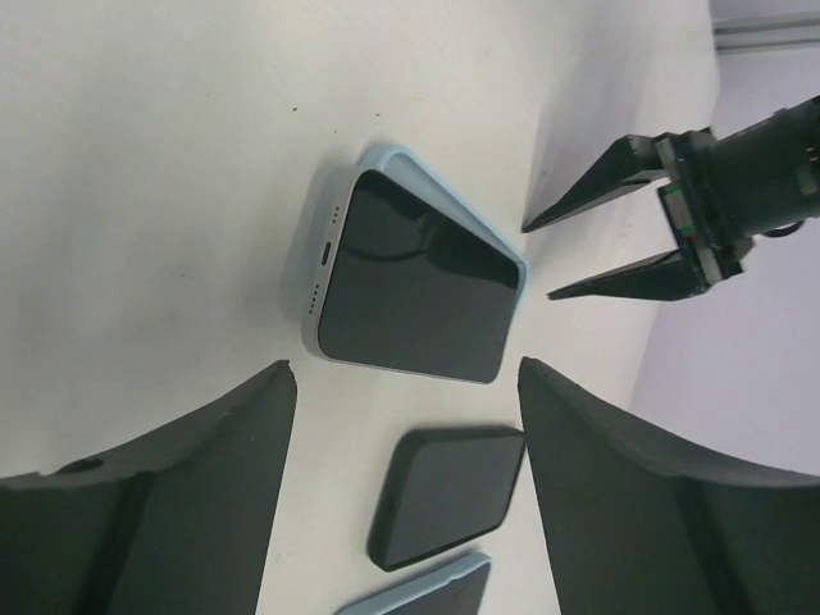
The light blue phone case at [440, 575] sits twenty-four centimetres from the gripper's fingertips.
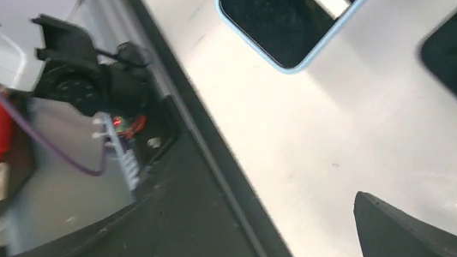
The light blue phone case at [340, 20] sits twelve centimetres from the gripper's fingertips.
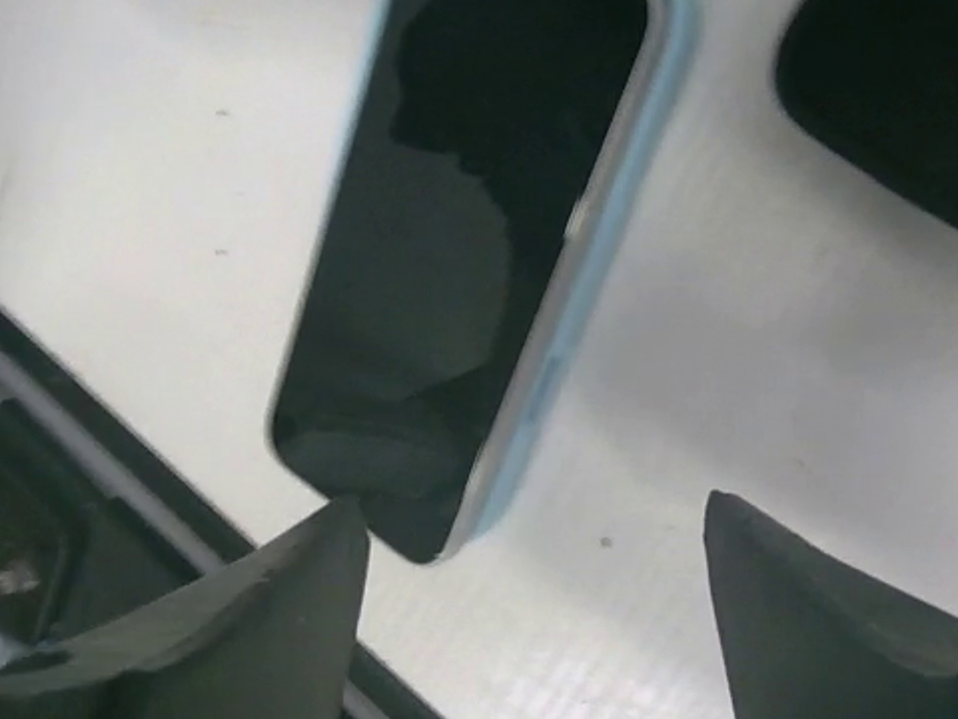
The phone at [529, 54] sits ten centimetres from the gripper's fingertips.
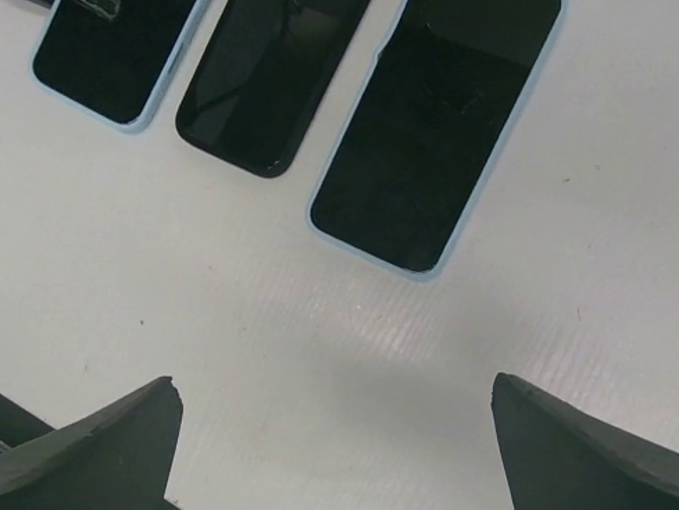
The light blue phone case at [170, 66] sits twenty-seven centimetres from the gripper's fingertips.
